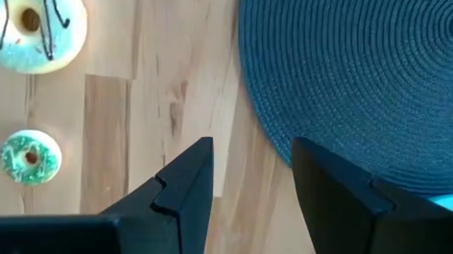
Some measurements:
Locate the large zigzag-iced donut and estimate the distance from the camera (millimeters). x=29, y=16, 240 millimeters
